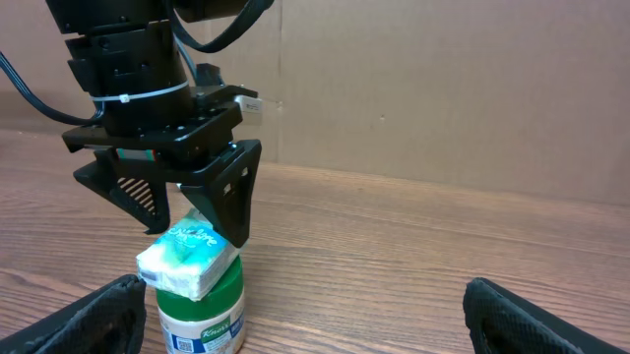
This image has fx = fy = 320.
Prompt: If the photo were a map with north at the top, would the green-lidded jar be north of the tissue pack?
Response: no

Prompt: Scanning the camera image from right to left, does the tissue pack show up later than the gripper?
Response: yes

